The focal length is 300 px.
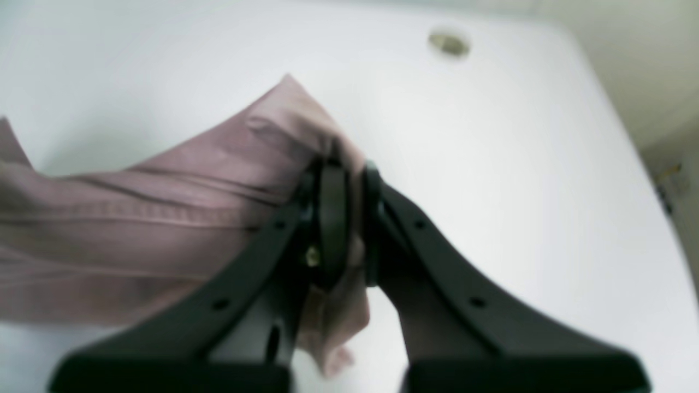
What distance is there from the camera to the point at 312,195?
0.101m

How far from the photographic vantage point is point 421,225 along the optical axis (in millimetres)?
87

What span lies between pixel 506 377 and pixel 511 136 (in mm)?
405

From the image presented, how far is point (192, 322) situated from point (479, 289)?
0.057m

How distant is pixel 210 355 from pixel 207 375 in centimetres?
1.1

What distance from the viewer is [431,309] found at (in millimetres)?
68

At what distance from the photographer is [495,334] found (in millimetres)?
51

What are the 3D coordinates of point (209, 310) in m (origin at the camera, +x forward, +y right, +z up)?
(0.058, -0.027, -0.022)

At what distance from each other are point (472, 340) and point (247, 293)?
0.044 m

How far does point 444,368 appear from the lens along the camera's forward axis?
0.039 m

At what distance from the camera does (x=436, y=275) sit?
66 mm

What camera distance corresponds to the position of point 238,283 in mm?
65

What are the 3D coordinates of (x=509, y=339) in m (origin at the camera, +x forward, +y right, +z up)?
(0.050, 0.027, -0.024)

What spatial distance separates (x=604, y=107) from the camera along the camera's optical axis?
1.428 feet
